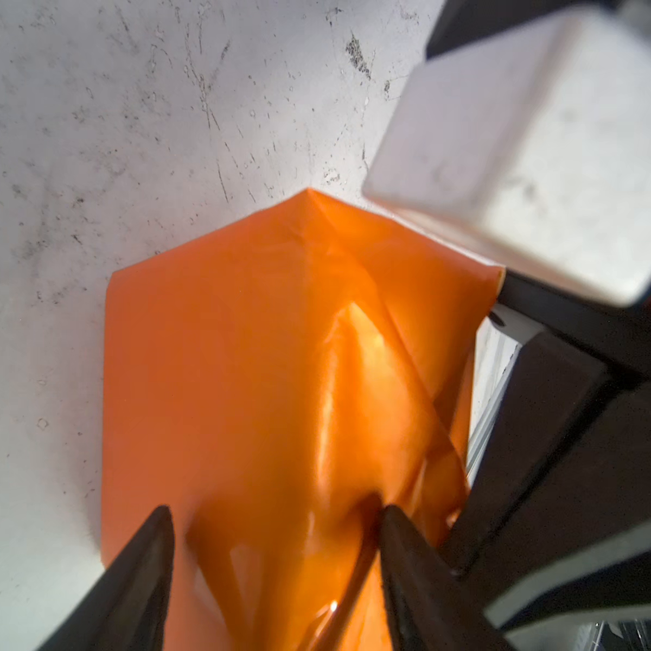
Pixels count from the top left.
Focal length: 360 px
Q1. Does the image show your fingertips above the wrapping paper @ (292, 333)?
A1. no

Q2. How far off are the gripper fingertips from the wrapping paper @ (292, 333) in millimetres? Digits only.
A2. 51

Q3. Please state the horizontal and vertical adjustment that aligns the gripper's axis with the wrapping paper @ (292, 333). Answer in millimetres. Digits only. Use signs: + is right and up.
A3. 3, 51

